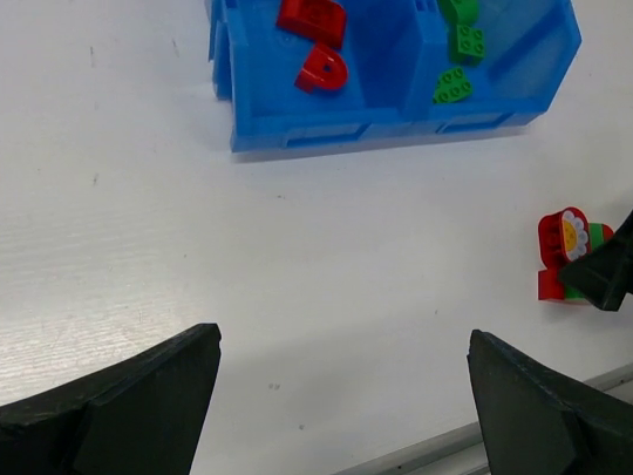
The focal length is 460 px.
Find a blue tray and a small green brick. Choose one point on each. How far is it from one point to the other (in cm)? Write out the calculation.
Blue tray: pixel (395, 53), depth: about 37.7 cm
Small green brick: pixel (465, 40), depth: about 46.5 cm
Difference across the image: about 9.8 cm
Depth difference = 46.5 - 37.7 = 8.8 cm
Total distance = sqrt(difference across the image^2 + depth difference^2) = sqrt(9.8^2 + 8.8^2) = 13.2 cm
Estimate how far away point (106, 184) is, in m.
0.35
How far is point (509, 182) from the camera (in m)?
0.49
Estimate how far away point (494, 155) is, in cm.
48.6
